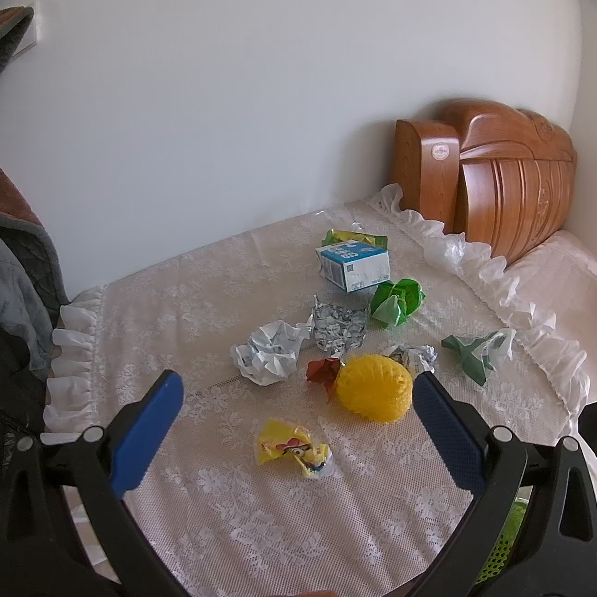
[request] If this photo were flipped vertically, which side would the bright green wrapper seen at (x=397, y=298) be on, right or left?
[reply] Right
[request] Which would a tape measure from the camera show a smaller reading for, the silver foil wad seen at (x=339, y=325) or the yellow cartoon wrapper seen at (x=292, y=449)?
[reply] The yellow cartoon wrapper
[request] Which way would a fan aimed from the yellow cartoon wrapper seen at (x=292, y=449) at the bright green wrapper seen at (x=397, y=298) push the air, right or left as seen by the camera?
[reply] Right
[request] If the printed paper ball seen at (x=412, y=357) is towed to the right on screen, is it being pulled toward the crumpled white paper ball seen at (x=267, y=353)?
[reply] No
